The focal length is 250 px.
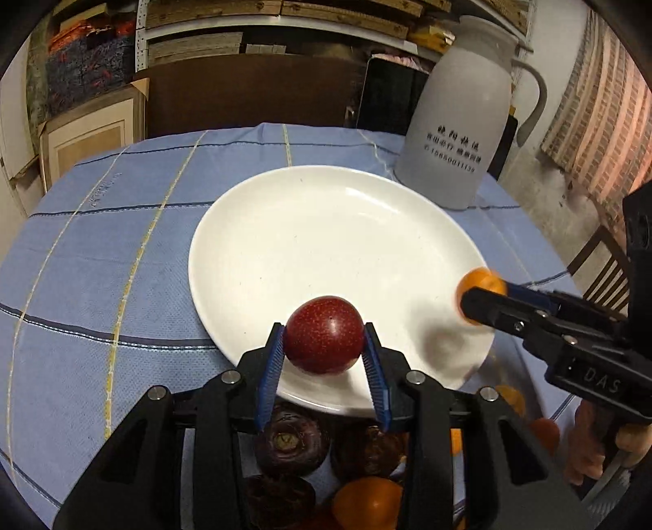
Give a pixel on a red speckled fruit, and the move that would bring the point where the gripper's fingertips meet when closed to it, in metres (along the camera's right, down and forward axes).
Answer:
(324,341), offset (0.001, -0.004, -0.027)

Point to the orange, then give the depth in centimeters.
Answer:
(481, 281), 12.7 centimeters

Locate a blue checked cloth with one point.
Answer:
(102, 265)

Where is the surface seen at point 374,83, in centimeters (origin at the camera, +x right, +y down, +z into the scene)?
(21.5, -75.7, 80.6)

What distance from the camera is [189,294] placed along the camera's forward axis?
6.97 inches

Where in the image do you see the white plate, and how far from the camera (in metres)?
(326, 228), 0.244 metres

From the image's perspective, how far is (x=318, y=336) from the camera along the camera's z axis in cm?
10.4

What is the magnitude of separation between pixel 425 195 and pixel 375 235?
5.77 inches

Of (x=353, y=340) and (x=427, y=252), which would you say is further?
(x=427, y=252)

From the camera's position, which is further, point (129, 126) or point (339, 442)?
point (129, 126)

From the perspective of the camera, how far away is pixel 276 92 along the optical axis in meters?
0.794

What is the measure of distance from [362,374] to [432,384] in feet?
0.283

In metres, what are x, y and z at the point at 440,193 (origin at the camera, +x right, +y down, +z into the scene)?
(0.169, -0.107, 0.318)

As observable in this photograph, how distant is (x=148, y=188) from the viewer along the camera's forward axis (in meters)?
0.258

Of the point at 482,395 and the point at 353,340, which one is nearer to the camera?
the point at 482,395

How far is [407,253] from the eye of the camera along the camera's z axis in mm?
239

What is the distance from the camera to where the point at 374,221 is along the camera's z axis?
0.263 metres

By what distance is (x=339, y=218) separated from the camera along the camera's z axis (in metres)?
0.256

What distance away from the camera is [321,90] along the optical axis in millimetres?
828

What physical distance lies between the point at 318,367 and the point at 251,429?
0.047m

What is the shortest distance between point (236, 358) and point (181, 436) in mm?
58
